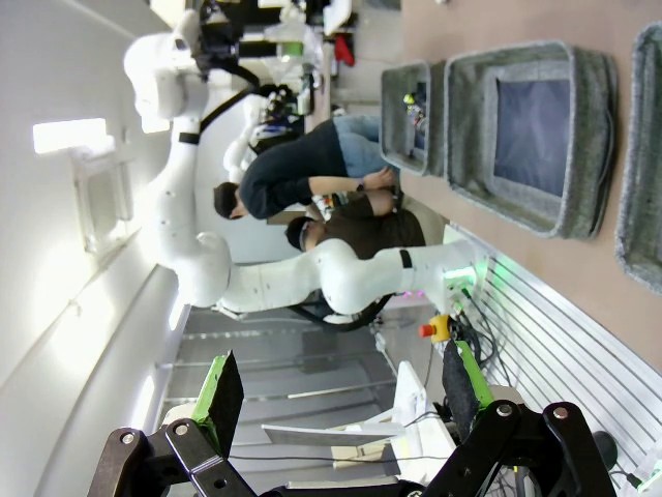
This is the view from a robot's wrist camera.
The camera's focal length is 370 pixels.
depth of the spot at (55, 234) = 1.91 meters.
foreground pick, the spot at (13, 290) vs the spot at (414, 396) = The spot at (414, 396).
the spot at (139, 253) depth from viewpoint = 3.35 meters.
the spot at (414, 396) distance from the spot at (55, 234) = 2.20 meters.
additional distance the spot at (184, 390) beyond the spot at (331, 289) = 2.55 meters.
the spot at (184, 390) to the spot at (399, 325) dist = 2.29 meters.
